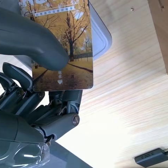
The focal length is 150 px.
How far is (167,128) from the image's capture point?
33.8 cm

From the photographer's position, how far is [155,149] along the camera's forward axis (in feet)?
1.296

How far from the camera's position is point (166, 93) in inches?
10.56

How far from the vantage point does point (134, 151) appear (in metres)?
0.393

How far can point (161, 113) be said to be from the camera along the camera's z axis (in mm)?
303
